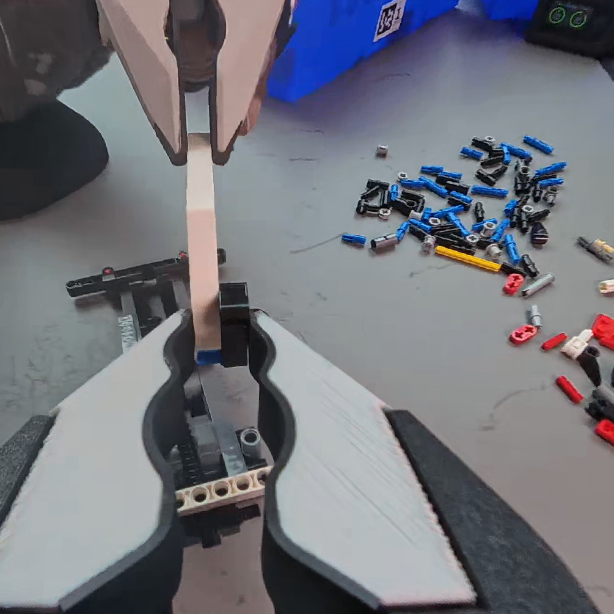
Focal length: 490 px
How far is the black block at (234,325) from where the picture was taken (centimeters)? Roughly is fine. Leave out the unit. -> 14
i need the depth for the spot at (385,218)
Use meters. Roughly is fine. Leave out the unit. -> 0.37
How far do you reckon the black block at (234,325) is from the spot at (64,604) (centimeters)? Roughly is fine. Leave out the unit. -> 9
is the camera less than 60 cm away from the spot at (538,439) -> Yes
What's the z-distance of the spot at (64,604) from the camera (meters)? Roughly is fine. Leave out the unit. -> 0.05
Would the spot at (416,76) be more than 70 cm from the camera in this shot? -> No
